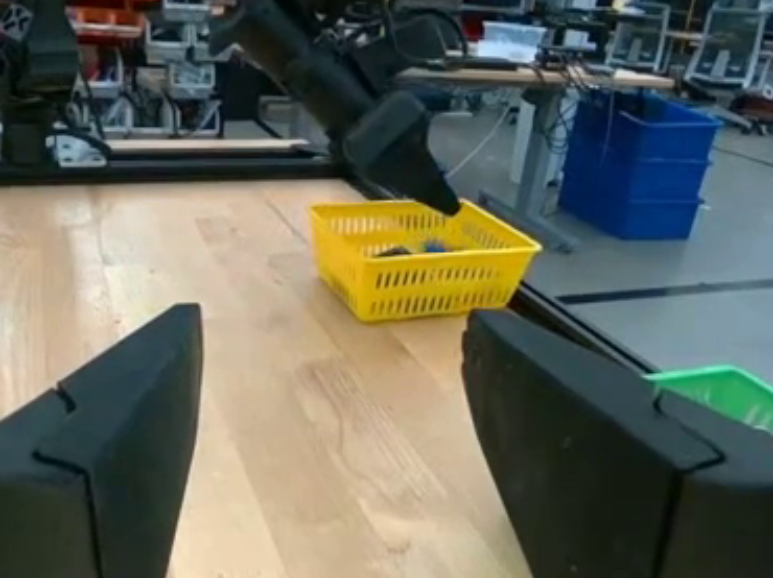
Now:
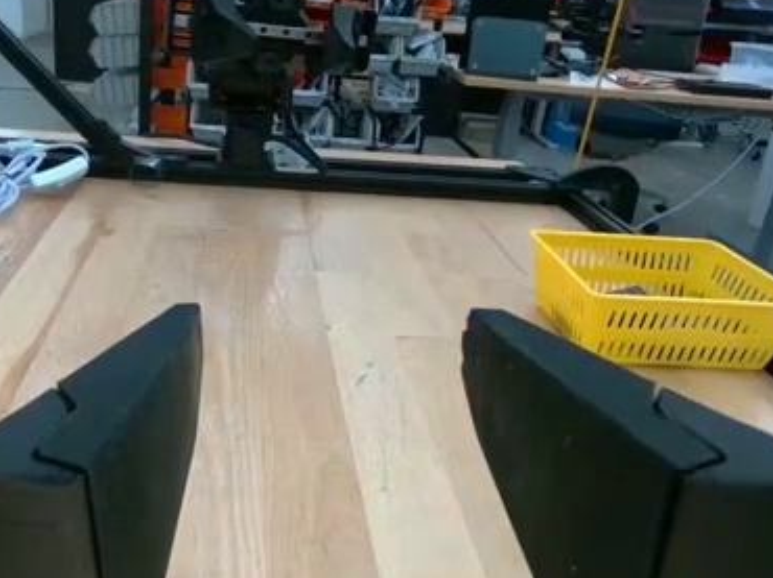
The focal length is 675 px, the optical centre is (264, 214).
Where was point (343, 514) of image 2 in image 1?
hidden
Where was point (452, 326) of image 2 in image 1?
[240, 306]
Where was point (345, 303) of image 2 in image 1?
[135, 295]
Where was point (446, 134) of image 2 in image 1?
[246, 117]
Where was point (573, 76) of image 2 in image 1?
hidden
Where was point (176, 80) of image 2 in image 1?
out of view
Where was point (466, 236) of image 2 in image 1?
[255, 216]
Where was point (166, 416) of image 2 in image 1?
on the gripper
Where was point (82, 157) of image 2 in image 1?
out of view
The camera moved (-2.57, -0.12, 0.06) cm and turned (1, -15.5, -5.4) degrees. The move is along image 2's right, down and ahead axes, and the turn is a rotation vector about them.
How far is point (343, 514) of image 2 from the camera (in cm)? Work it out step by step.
In image 1: hidden, so can't triangulate
Depth ≈ 31.2 cm
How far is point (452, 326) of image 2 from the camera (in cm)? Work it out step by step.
In image 1: (240, 306)
Lens distortion: small
With the camera's turn undone = (240, 306) rotated by (-1, 15.5, 5.4) degrees = (416, 327)
Disparity in x = 416 − 452 = -36 px
Pixels from centre = 416 − 264 = 152 px
Depth = (focal length × move right − pixels from centre × move ahead) / disparity = (675 × (-2.57) − 152 × 0.06) / (-36) = (-1734.75 − 9.12) / (-36) = -1743.87 / (-36) = 48.4 cm
